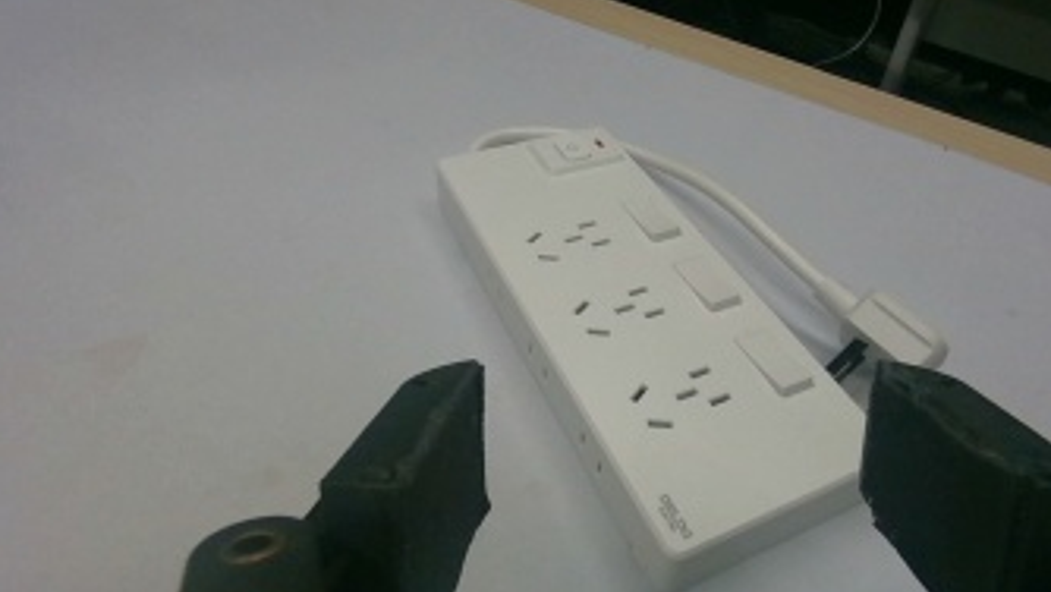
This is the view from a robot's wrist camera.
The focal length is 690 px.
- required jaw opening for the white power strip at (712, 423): 8.7 centimeters
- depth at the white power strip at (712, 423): 21.9 centimeters
